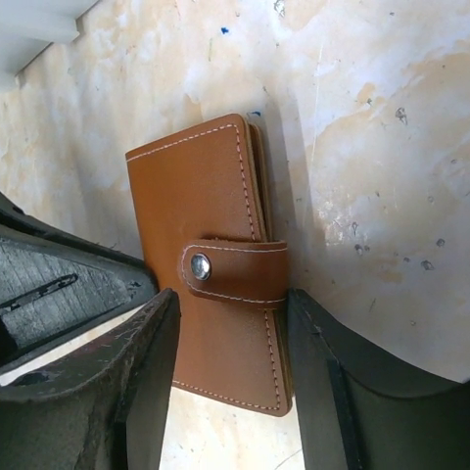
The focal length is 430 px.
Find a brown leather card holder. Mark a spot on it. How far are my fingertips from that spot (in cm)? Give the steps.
Where the fingertips would meet: at (234, 296), depth ~ 14.9 cm
Brown leather card holder: at (215, 258), depth ~ 15.0 cm
Forward = object depth - fingertip depth = 15.0 - 14.9 = 0.1 cm
Right of the fingertips ~ -0.7 cm
Down from the fingertips ~ -1.3 cm
Distance = sqrt(forward**2 + right**2 + down**2) = sqrt(0.1**2 + (-0.7)**2 + (-1.3)**2) = 1.5 cm
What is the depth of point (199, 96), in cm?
17.1
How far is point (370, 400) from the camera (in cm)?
5.7
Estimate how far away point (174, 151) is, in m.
0.161
